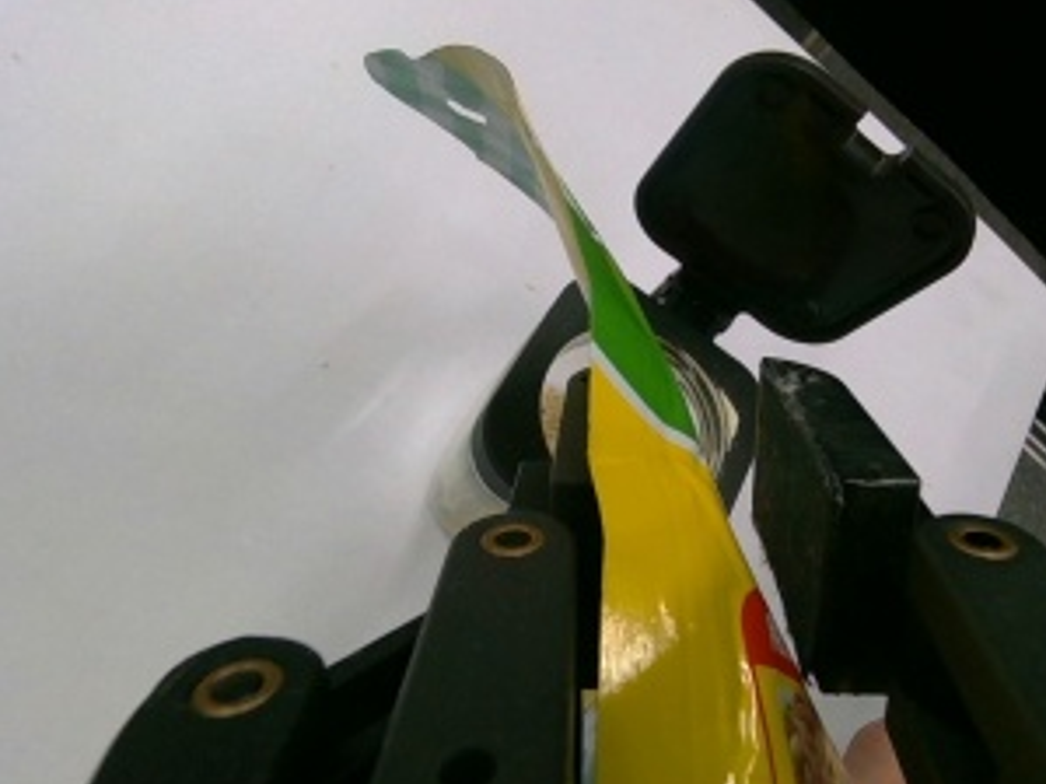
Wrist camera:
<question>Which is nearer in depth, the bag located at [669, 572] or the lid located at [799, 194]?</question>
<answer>the bag</answer>
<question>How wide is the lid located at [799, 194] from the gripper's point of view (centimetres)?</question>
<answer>7.2 cm</answer>
